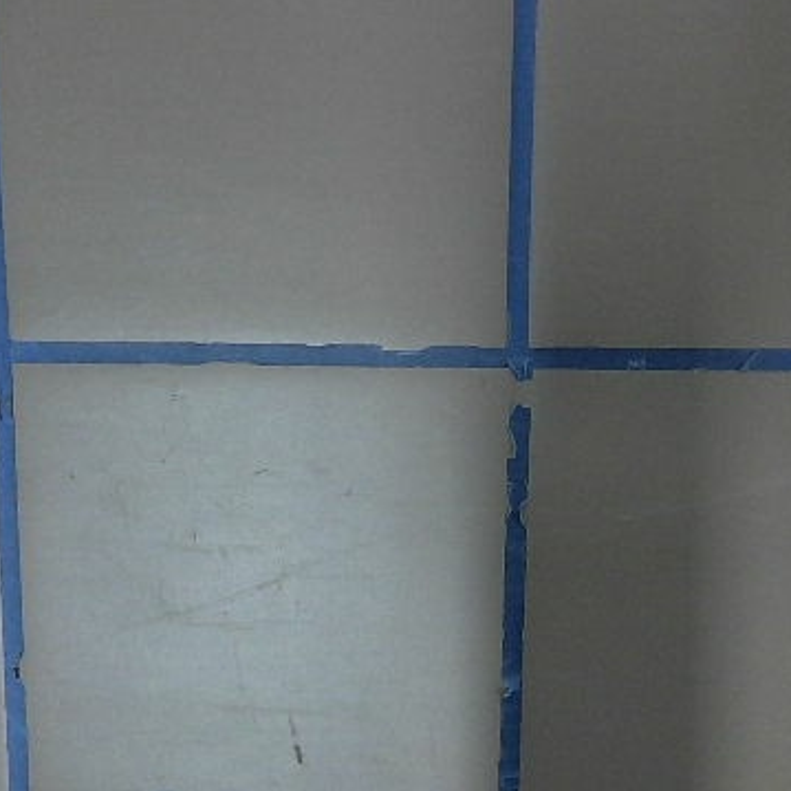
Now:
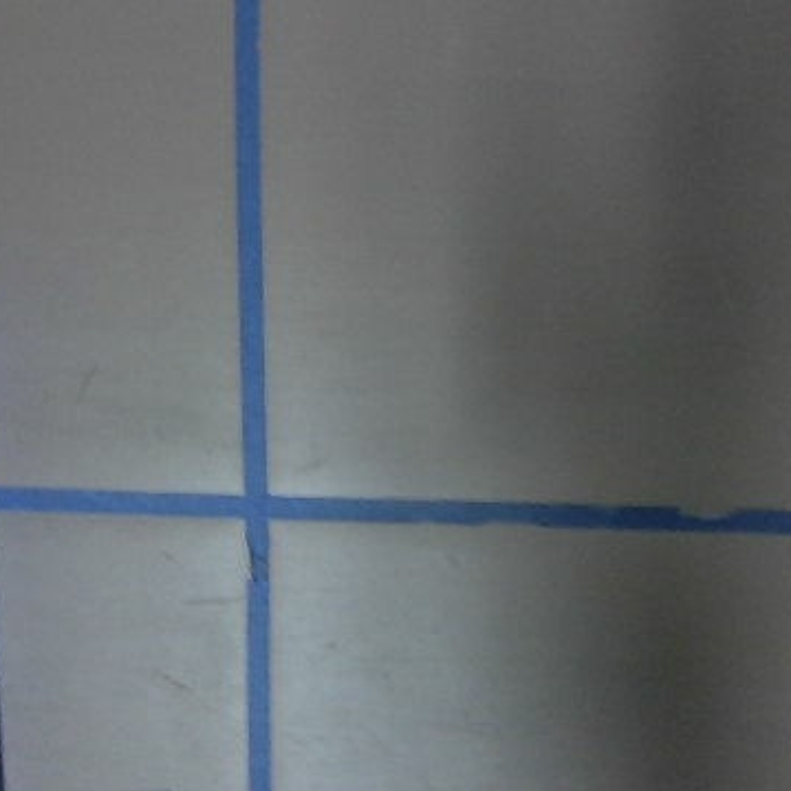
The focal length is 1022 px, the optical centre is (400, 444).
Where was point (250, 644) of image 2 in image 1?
[0, 476]
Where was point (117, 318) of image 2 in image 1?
out of view
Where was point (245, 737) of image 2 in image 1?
[0, 561]
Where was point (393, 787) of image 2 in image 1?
[134, 605]
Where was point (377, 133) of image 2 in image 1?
[94, 7]
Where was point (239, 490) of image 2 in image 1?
out of view
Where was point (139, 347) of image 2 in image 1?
out of view
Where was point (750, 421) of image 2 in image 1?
[436, 266]
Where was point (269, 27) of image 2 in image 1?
out of view
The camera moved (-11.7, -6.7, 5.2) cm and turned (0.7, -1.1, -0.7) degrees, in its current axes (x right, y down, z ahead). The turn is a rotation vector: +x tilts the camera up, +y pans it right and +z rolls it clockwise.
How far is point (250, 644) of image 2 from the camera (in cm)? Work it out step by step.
Match in image 1: (0, 476)
Lens distortion: small
Without the rotation = (0, 476) rotated by (-0.7, 1.1, 0.7) degrees = (22, 483)
Disparity in x = 22 - 250 = -228 px
Pixels from centre = 22 - 400 = -378 px
Depth = (focal length * move right - pixels from centre * move ahead) / disparity = (1022 * (-11.7) - (-378) * 5.2) / (-228) = (-11957.4 - (-1965.6)) / (-228) = -9991.8 / (-228) = 43.8 cm
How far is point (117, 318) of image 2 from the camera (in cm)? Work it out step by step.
Match in image 1: out of view, so can't triangulate
Depth by eye ~ 42.3 cm
